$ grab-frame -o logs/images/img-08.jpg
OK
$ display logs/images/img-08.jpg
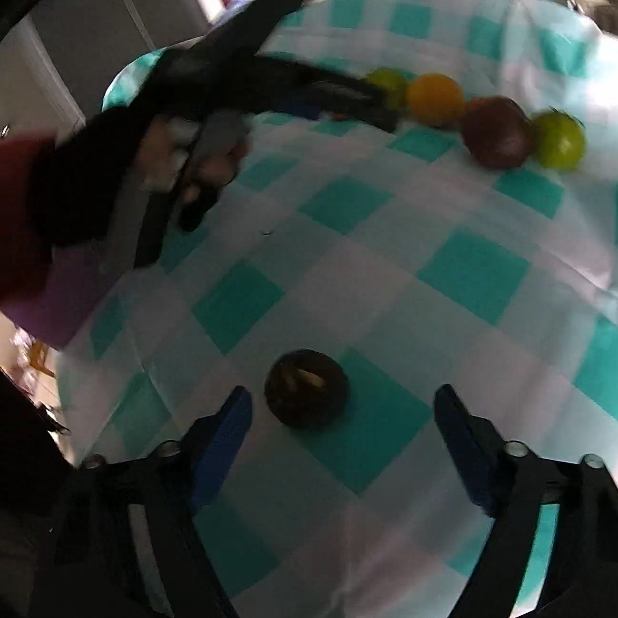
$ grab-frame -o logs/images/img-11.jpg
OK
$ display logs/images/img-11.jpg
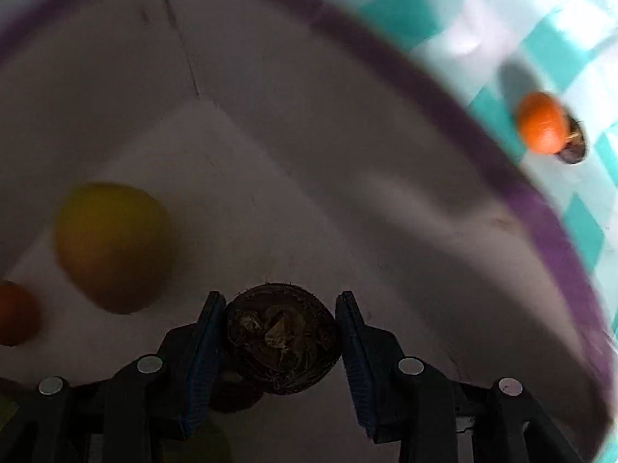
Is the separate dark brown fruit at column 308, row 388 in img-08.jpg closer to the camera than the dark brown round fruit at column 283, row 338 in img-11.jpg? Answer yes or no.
No

